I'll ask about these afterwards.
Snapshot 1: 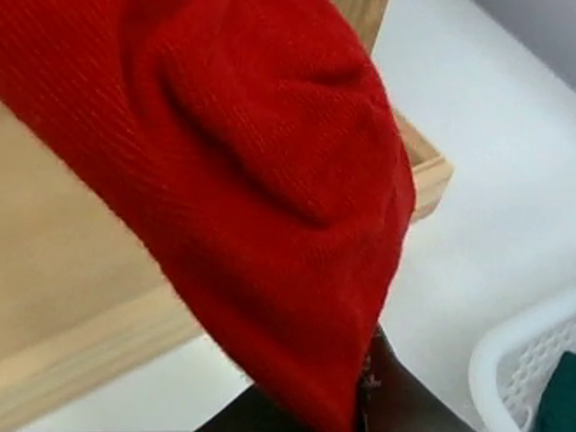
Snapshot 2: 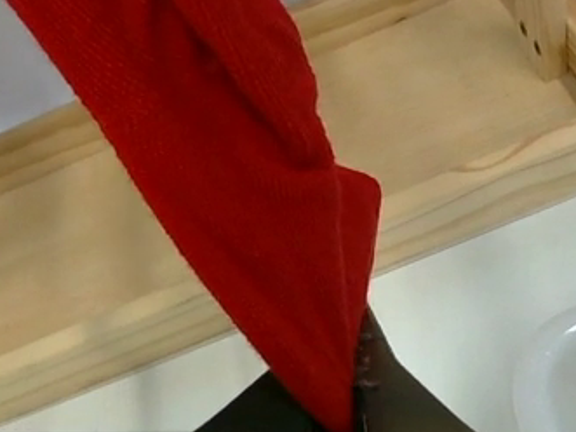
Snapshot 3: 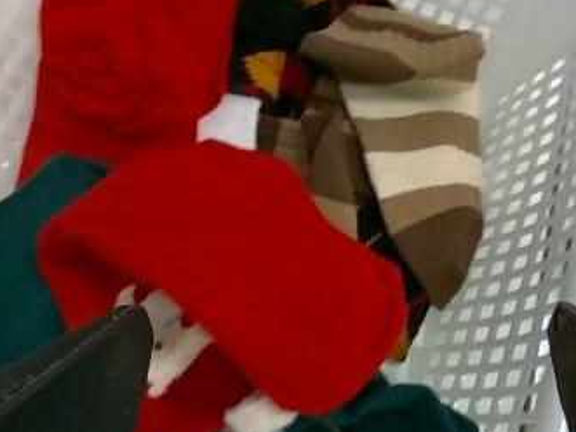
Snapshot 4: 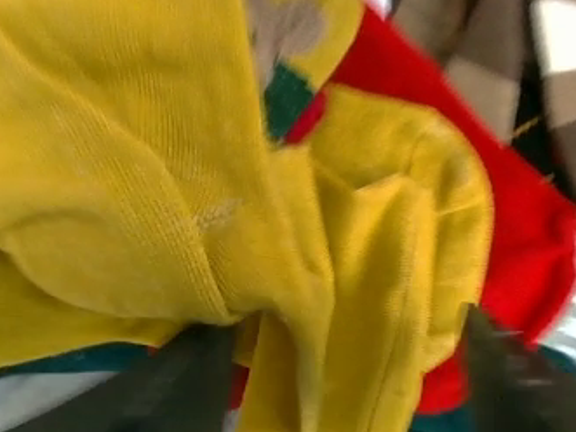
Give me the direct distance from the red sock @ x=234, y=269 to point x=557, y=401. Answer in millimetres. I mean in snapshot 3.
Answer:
118 mm
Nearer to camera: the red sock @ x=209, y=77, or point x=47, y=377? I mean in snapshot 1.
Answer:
The red sock @ x=209, y=77
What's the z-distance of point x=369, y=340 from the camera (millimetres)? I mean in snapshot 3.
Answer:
244 mm
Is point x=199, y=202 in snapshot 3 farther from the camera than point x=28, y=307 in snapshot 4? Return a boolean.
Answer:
True
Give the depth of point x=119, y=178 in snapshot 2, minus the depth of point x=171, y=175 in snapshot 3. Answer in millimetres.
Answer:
312 mm
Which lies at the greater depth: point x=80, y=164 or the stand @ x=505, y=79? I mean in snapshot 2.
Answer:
Point x=80, y=164
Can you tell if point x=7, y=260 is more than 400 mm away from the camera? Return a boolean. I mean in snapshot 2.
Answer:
True
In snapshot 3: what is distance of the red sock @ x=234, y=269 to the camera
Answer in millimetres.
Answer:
237 mm
